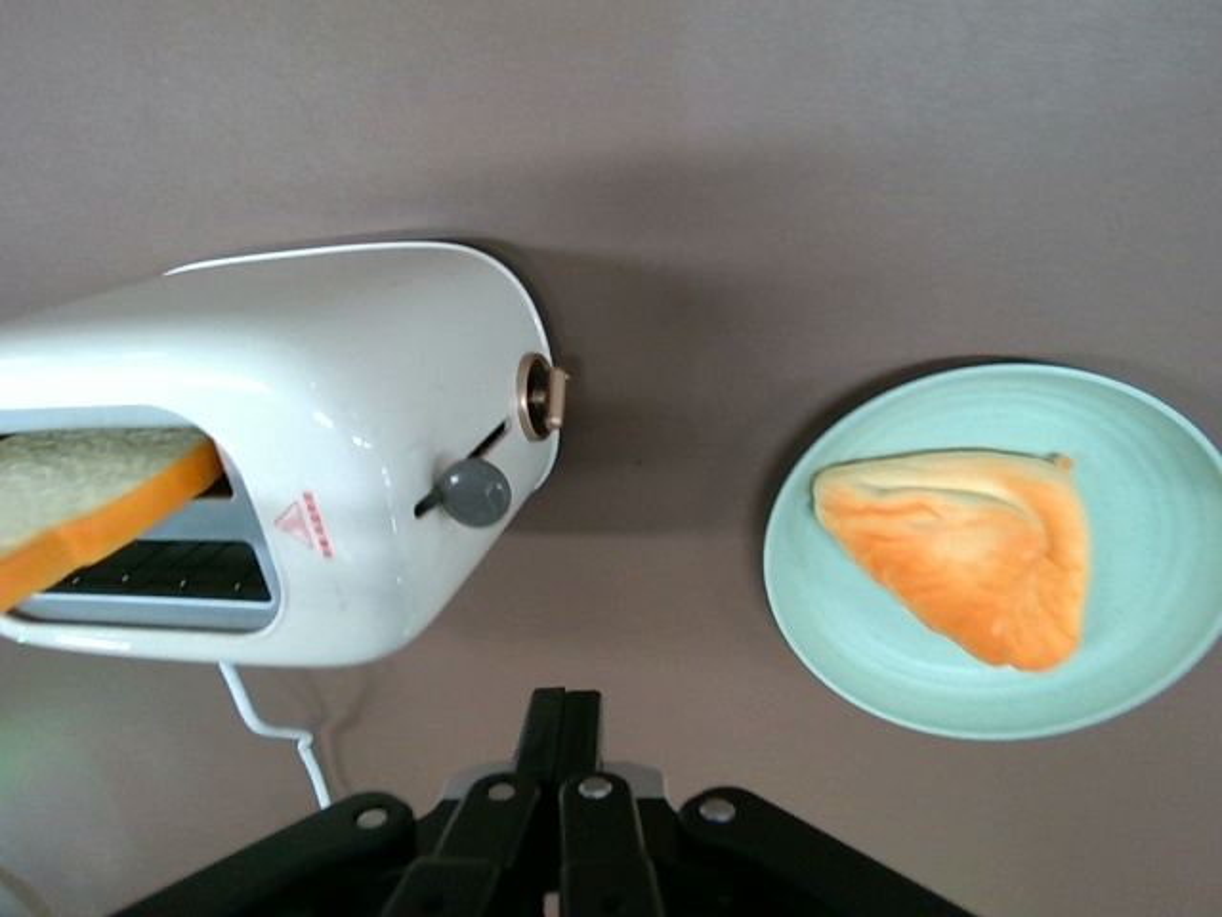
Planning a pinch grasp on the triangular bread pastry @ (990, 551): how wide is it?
roughly 0.099 m
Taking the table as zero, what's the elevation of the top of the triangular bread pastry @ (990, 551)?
It reaches 0.049 m.
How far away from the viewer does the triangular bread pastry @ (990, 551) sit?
The camera is 0.304 m from the triangular bread pastry @ (990, 551).
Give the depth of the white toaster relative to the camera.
Somewhere near 0.227 m.
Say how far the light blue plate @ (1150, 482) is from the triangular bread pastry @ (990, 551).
Close to 0.081 m.
